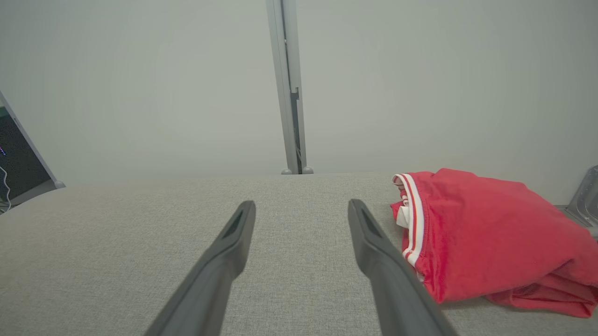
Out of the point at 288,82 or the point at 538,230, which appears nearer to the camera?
the point at 538,230

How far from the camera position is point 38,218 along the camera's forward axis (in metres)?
0.44

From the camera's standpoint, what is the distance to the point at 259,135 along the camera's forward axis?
75.4 centimetres

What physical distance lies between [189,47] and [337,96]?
17.43 inches

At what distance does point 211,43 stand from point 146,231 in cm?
54.9

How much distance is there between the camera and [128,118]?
763mm

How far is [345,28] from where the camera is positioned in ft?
1.96

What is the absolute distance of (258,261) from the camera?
284 mm

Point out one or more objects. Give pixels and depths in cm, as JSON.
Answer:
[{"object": "bench", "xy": [117, 242], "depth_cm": 33.6}, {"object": "red garment", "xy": [490, 233], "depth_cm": 22.4}]

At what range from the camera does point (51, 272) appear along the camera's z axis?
296 mm

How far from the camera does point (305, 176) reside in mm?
491

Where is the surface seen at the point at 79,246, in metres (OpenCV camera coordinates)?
(-0.329, 0.094, 0.337)

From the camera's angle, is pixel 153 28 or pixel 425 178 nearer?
pixel 425 178

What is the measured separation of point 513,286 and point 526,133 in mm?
724

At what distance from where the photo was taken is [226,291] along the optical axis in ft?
0.24

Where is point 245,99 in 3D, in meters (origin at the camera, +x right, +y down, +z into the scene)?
(-0.159, -0.259, 0.704)

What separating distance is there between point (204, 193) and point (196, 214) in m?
0.07

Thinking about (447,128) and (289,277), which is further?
(447,128)
